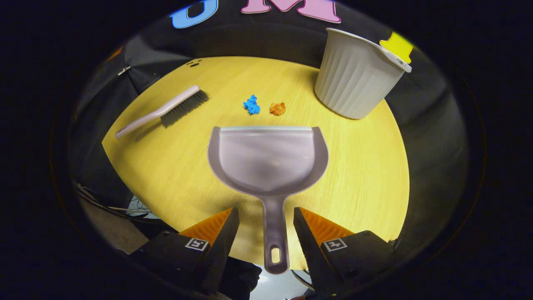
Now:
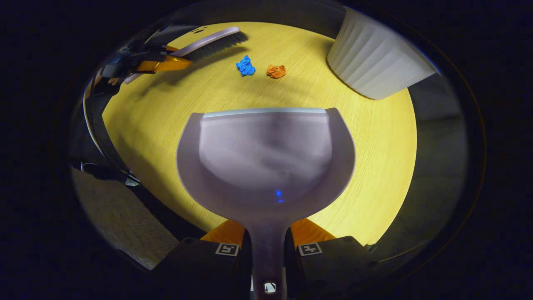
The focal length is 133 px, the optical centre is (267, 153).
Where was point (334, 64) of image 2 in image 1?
[322, 95]
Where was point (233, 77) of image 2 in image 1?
[242, 116]
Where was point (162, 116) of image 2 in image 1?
[175, 149]
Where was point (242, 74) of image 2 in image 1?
[250, 113]
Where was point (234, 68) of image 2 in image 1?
[241, 108]
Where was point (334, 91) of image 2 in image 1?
[325, 120]
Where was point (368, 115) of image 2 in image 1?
[357, 134]
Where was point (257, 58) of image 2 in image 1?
[258, 98]
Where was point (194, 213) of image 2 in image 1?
hidden
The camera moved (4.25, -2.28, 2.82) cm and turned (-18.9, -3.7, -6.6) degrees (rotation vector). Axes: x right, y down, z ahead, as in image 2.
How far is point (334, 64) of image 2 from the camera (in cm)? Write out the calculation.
Same point in image 1: (322, 95)
Lens distortion: too large to triangulate
Estimated depth ~ 19.3 cm
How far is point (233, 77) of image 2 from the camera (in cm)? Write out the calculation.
Same point in image 1: (242, 116)
Lens distortion: too large to triangulate
Estimated depth ~ 21.6 cm
